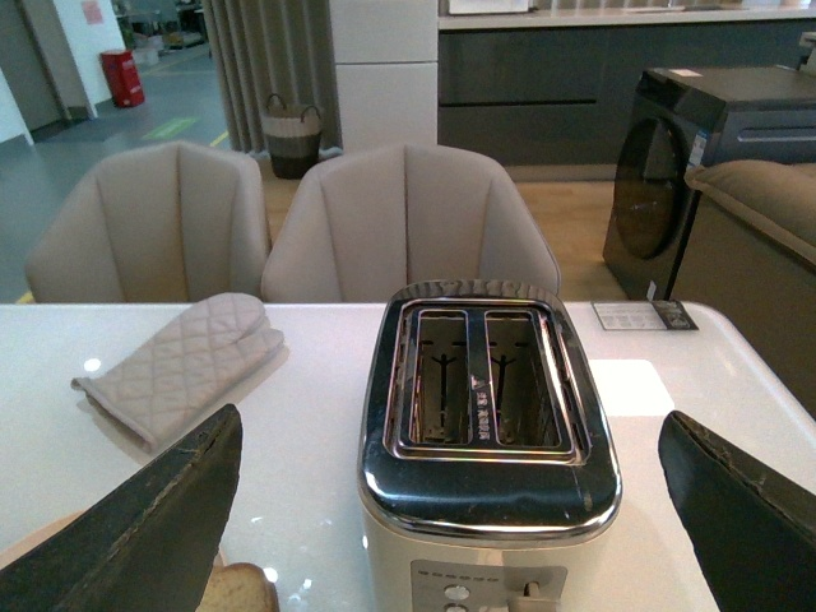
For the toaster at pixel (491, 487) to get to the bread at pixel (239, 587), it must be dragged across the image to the left.
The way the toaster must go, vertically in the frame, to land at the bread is down.
